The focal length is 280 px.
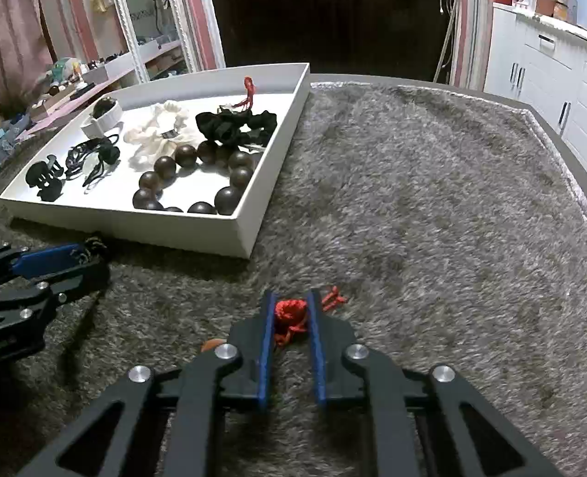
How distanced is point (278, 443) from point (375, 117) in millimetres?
260

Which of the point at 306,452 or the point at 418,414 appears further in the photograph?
the point at 306,452

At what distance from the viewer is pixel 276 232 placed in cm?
16.5

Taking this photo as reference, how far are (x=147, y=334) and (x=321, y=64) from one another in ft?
5.796

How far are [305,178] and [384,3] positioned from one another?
1612 mm

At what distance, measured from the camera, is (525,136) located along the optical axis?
21.3 centimetres

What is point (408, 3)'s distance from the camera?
1.058m

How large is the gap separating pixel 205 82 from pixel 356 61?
1491 mm

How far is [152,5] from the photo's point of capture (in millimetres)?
1272

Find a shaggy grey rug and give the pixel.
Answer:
(427, 207)

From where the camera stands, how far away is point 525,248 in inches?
5.36

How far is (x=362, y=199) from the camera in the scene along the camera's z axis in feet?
0.577

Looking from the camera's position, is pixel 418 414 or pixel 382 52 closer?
pixel 418 414

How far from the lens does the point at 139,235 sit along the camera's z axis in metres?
0.159

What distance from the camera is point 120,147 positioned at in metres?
0.265

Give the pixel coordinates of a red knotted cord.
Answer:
(289, 313)

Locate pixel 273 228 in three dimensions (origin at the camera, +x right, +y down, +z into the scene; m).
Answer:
(-0.011, -0.006, 0.166)

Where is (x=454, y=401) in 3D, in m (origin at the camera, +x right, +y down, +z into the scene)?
(0.042, 0.043, 0.056)

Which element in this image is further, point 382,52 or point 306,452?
point 382,52
